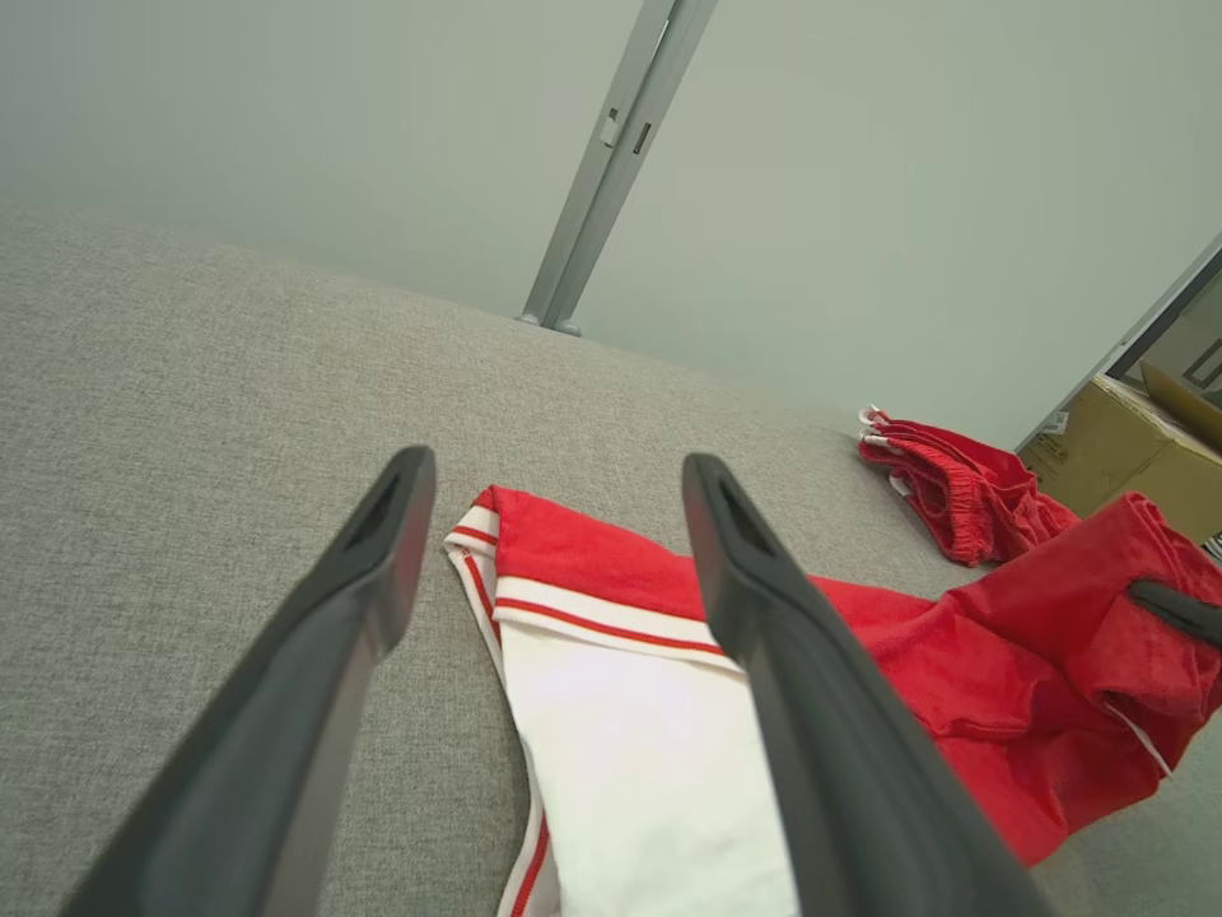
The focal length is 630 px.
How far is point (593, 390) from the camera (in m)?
0.395
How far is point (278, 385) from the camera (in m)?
0.289
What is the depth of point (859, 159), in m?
0.717
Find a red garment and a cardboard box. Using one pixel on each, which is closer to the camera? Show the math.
Red garment: pixel (961, 479), depth ≈ 39.1 cm
Cardboard box: pixel (1158, 443), depth ≈ 91.0 cm
Comparison: 39.1 < 91.0
Answer: red garment
